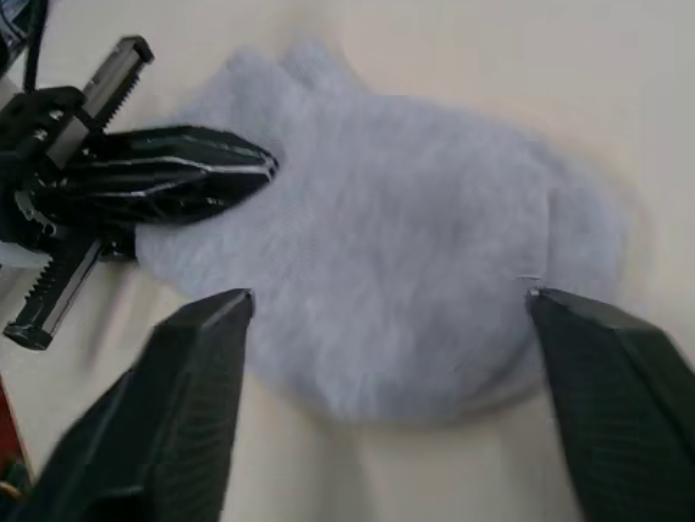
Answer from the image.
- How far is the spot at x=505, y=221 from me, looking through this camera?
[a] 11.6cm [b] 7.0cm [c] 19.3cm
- [a] 11.6cm
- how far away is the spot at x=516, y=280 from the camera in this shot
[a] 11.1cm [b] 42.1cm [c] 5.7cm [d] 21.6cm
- [a] 11.1cm
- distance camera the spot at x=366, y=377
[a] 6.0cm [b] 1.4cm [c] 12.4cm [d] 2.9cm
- [c] 12.4cm
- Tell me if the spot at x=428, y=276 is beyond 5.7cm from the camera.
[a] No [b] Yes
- [b] Yes
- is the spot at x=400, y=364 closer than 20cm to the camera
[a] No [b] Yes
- [b] Yes
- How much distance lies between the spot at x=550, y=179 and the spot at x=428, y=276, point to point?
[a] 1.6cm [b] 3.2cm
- [b] 3.2cm
